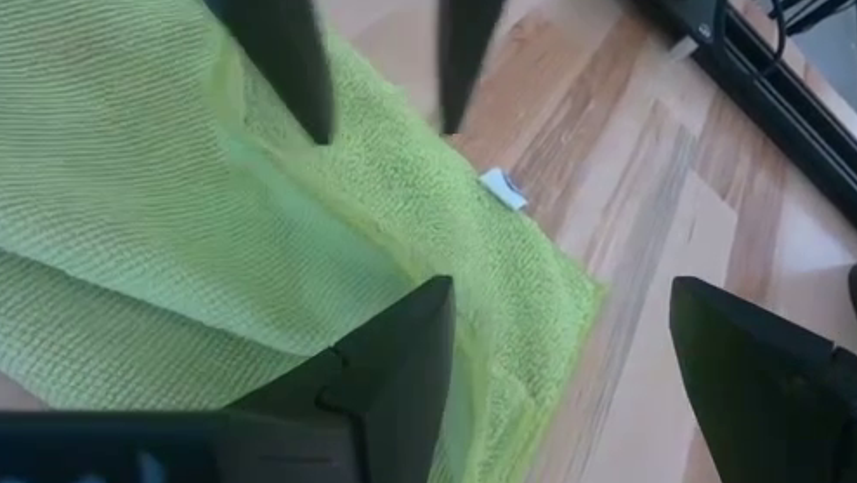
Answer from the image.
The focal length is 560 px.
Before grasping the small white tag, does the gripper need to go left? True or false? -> True.
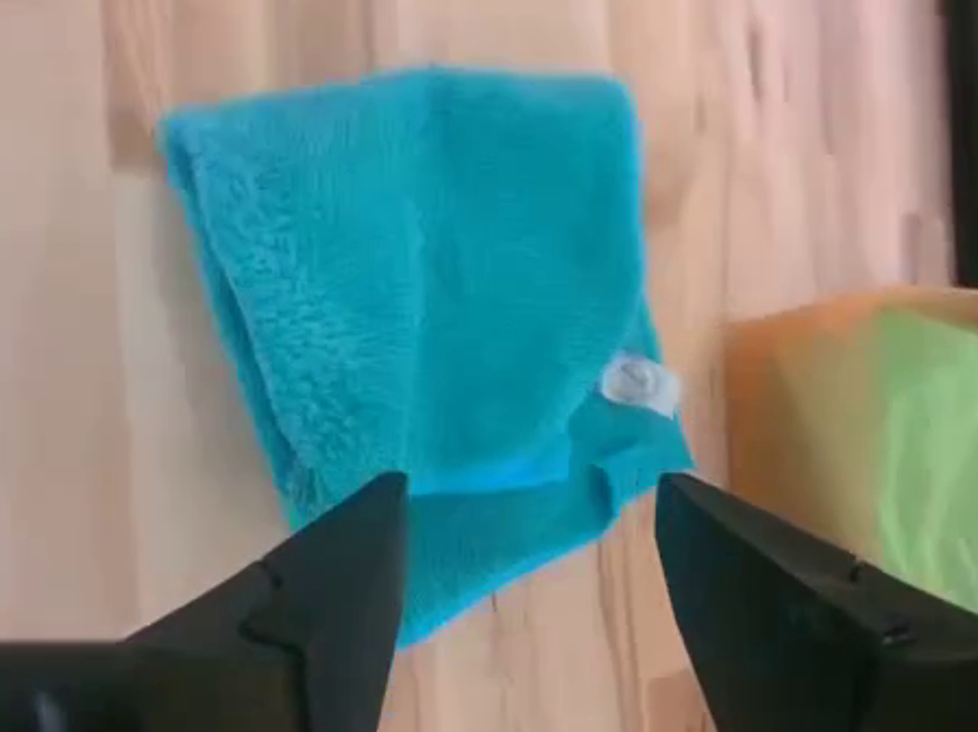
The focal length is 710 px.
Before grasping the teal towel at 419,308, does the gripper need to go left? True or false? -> True.
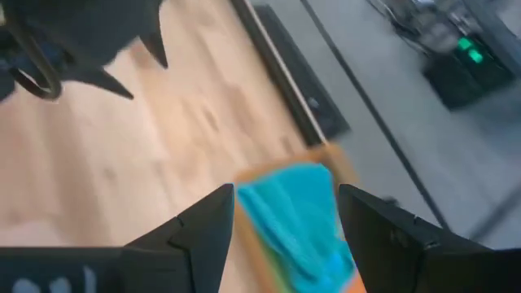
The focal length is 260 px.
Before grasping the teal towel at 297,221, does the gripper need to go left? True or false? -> False.
